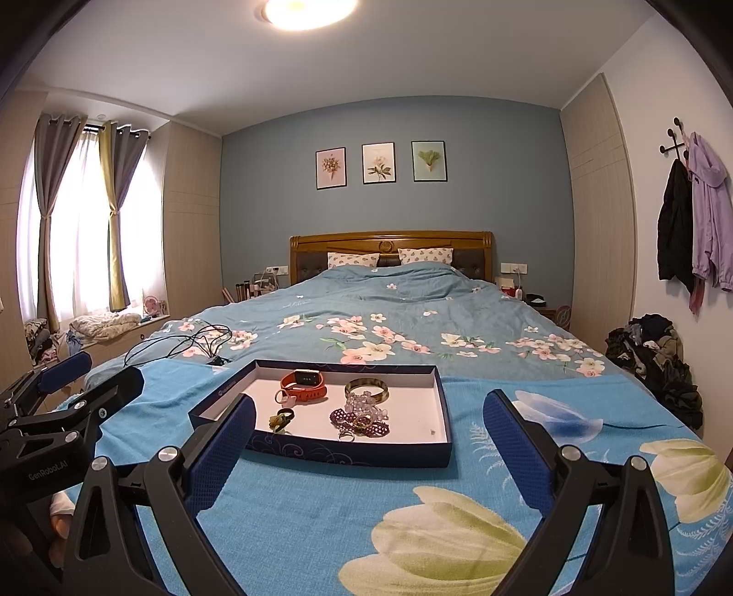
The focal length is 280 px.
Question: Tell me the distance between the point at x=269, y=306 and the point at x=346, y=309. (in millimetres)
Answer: 510 mm

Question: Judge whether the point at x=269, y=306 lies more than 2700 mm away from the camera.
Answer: no

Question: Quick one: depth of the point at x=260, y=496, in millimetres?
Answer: 203 mm

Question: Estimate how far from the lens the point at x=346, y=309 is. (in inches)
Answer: 43.2 in

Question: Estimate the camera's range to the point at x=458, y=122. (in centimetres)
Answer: 200.0 cm

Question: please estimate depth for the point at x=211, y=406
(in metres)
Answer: 0.315 m

